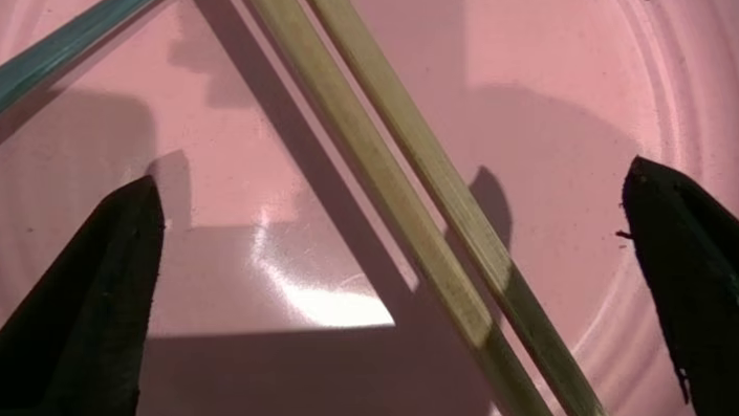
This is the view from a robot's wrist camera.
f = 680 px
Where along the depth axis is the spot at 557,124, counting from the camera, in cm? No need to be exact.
18 cm
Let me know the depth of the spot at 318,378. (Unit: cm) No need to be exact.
16 cm
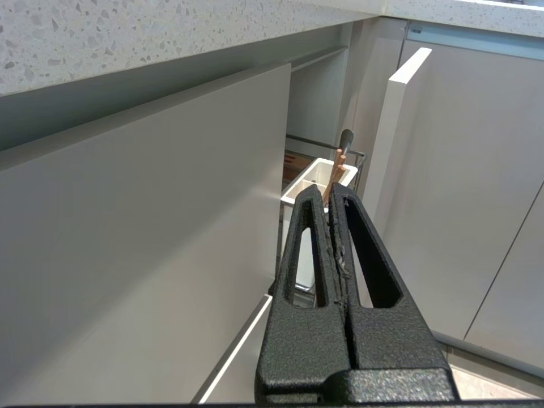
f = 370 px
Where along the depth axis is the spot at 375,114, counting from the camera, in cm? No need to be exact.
74 cm
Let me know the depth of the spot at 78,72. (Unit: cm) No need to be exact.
15 cm
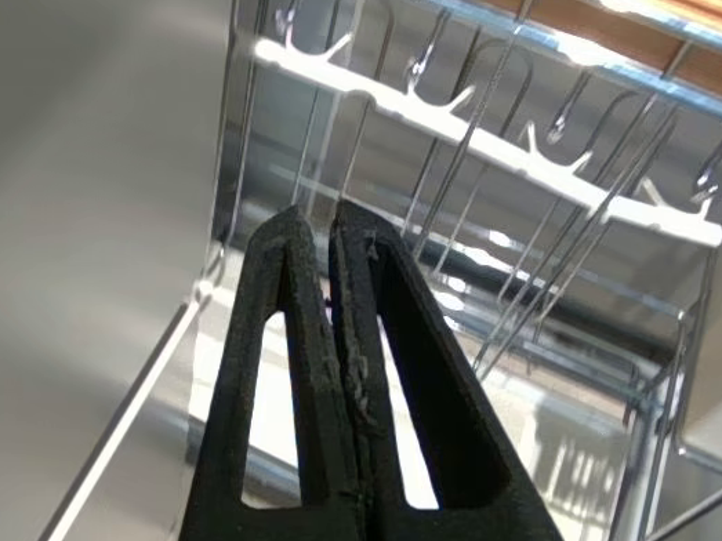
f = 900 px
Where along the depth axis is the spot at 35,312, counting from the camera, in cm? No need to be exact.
25 cm
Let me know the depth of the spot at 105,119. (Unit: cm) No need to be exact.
24 cm
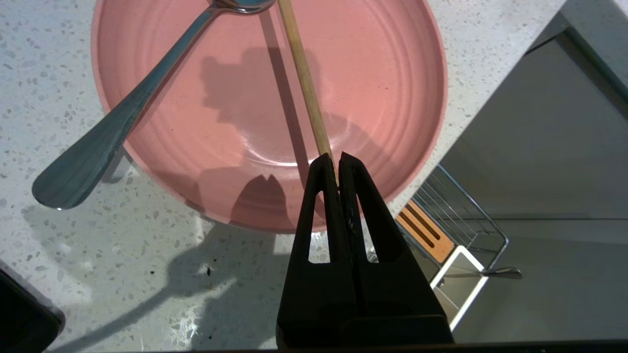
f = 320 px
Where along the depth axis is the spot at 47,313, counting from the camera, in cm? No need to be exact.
17 cm
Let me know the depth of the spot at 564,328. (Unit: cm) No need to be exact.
41 cm
